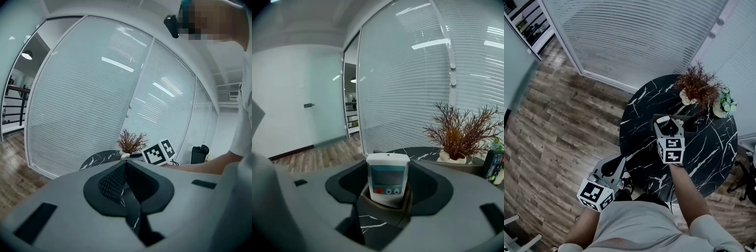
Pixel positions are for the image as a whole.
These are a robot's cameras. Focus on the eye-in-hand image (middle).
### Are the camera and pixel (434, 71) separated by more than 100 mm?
Yes.

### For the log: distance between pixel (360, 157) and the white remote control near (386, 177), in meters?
~1.37 m

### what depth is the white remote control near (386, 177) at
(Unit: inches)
The depth is 4 in.

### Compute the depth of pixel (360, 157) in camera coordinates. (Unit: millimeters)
It's about 1322 mm away.

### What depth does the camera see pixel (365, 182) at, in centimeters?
Approximately 8 cm.

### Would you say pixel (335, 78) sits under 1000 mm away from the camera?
No.

